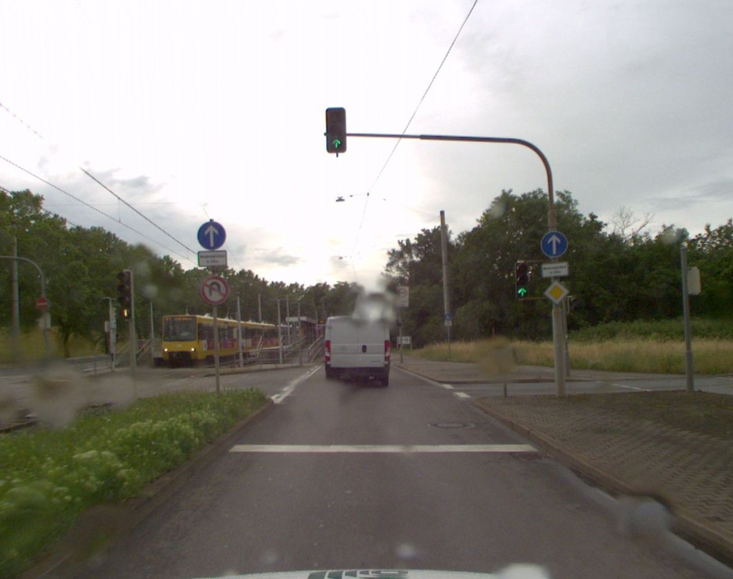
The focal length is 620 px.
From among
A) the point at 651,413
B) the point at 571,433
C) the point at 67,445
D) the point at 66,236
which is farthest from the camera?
the point at 66,236

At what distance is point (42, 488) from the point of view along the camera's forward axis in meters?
3.98

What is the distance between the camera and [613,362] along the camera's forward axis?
946 inches

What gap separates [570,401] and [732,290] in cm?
3416

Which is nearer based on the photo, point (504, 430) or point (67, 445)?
point (67, 445)

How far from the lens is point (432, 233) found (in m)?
67.1

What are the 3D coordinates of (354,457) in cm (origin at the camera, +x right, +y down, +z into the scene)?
(-16, 204, 742)

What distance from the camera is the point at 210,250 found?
41.8ft

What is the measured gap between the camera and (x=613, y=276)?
44.9 meters

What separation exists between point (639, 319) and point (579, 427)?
31424 mm

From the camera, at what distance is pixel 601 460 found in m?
6.74

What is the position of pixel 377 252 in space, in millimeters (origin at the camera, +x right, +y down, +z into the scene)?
(603, -2119, 38029)

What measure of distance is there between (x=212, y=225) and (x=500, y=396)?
719 centimetres

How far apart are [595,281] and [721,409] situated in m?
35.8

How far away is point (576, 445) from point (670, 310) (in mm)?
41344

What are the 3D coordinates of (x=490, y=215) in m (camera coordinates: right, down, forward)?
(9.93, -5.79, 50.80)

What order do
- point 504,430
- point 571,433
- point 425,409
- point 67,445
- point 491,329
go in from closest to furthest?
point 67,445 → point 571,433 → point 504,430 → point 425,409 → point 491,329

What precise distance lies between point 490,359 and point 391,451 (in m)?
24.9

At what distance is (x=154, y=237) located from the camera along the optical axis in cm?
1256

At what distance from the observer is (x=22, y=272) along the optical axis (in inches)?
1108

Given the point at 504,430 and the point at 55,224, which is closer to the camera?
the point at 504,430

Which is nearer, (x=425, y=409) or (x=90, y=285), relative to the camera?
(x=425, y=409)

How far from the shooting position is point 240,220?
12.9m
